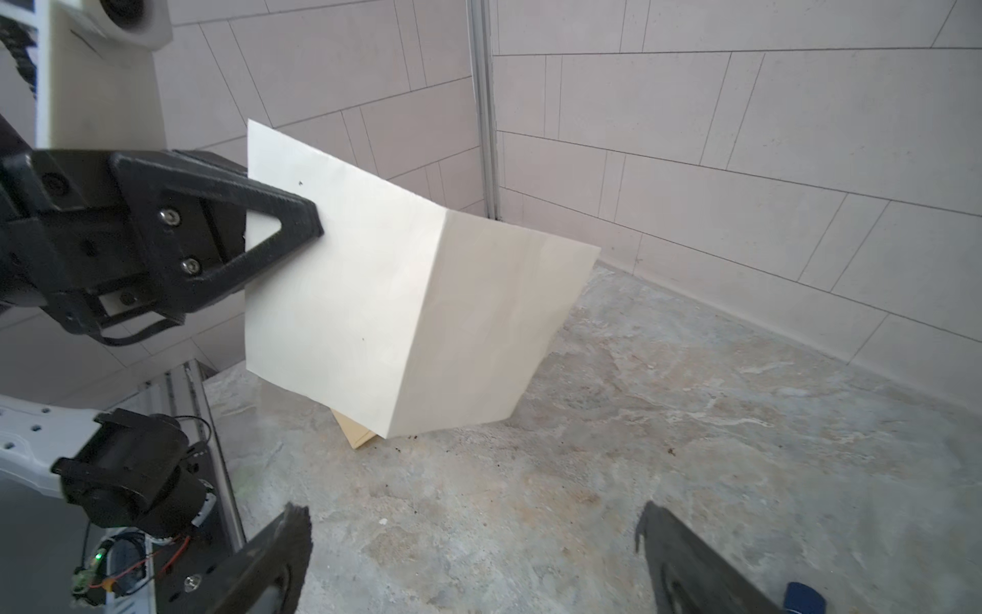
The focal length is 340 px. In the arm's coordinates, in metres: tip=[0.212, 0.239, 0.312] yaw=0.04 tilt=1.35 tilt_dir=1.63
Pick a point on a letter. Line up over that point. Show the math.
Letter: pixel (398, 297)
Going straight down, the gripper lands: below the image
Error right in the image ≈ -0.033 m
Error up in the image ≈ 0.095 m
Image right, in the arm's axes = (cos(yaw), sin(yaw)) = (cos(0.04), sin(0.04)) = (0.999, 0.040)
Image up, in the arm's axes = (-sin(yaw), cos(yaw)) = (-0.040, 0.999)
Move = error right * image right + error up * image up = -0.033 * (0.999, 0.040) + 0.095 * (-0.040, 0.999) = (-0.037, 0.094) m
Target = tip + move = (0.212, 0.239) + (-0.037, 0.094) = (0.175, 0.333) m
Distance to move = sqrt((-0.037)^2 + 0.094^2) = 0.101 m
Lined up already (within 0.02 m)? 0.101 >= 0.02, so no
